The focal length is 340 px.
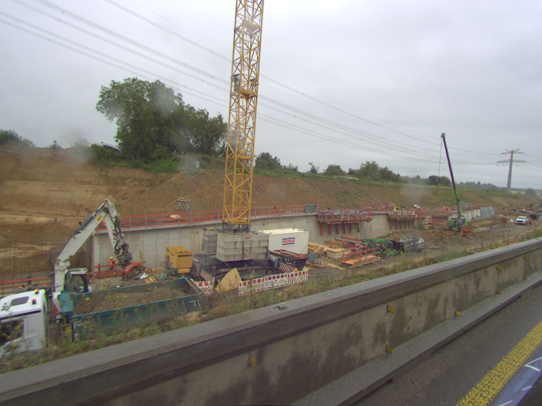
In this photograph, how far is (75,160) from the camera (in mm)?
51060

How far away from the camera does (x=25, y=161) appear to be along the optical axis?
5001 centimetres

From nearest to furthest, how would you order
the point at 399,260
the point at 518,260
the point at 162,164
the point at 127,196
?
the point at 518,260 < the point at 399,260 < the point at 127,196 < the point at 162,164

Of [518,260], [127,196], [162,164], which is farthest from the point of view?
[162,164]

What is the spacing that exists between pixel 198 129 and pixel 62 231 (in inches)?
1446

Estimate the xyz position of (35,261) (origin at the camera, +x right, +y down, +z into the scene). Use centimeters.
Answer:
(-2295, 552, 3252)

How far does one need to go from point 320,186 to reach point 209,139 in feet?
75.0

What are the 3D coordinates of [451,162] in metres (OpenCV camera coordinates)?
(31.59, -6.88, 59.11)

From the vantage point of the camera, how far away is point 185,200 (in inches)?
1634

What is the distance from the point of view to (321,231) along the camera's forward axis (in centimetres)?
4964

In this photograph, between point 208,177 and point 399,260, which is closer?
point 399,260

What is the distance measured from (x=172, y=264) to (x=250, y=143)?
10.8 m

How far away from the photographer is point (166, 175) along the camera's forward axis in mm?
48855

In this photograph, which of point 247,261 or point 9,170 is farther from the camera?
point 9,170

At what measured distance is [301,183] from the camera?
6075 cm

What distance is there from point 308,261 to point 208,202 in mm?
16248

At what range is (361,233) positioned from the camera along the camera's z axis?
184 ft

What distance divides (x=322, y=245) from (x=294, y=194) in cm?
1550

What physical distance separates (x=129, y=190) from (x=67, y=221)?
28.4ft

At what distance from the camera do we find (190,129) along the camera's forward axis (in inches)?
2602

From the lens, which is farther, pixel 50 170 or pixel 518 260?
pixel 50 170

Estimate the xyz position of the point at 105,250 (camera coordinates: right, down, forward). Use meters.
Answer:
(-15.26, 4.23, 30.95)

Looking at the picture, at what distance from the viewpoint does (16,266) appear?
103 feet
